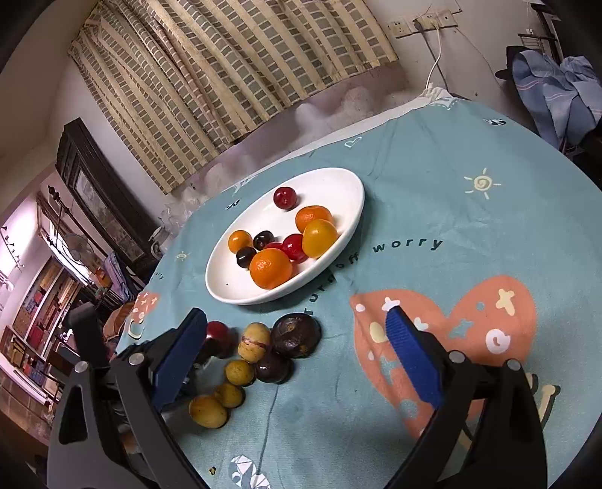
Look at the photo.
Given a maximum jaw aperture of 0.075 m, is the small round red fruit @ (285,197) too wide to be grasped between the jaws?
No.
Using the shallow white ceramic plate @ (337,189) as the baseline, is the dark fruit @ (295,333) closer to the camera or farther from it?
Closer.
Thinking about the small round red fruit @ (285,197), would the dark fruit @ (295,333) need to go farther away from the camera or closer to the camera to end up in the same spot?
Farther.
